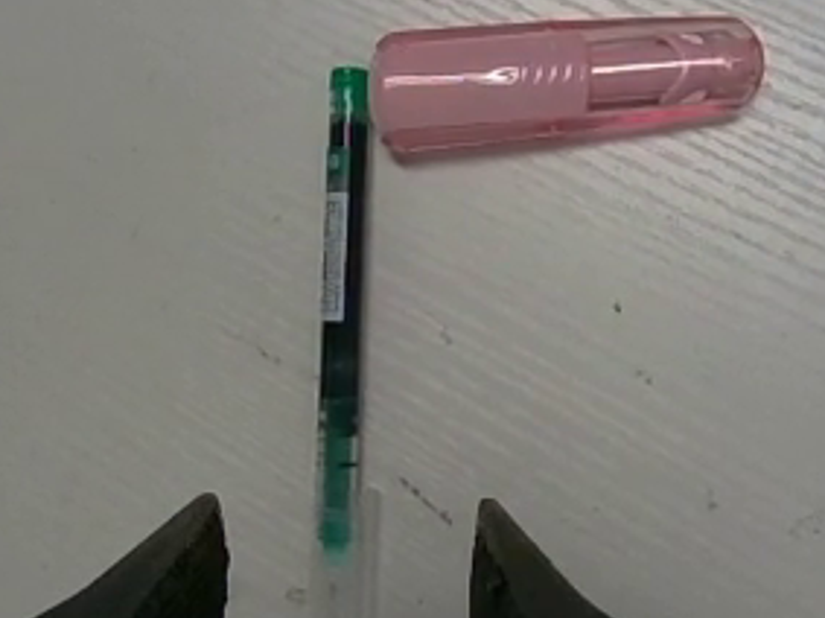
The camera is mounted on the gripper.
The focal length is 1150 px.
How much does the pink highlighter at 558,80 measure along its longest side? Reply in plain English.
Answer:
I'd guess 86 millimeters.
In three-dimensional space, how far apart are the pink highlighter at 558,80 and the pen at 345,502? Reply in plain English.
Answer:
Around 108 millimeters, point to point.
Give your best guess for how wide the pink highlighter at 558,80 is. Reply in plain English.
Answer:
Around 27 millimeters across.
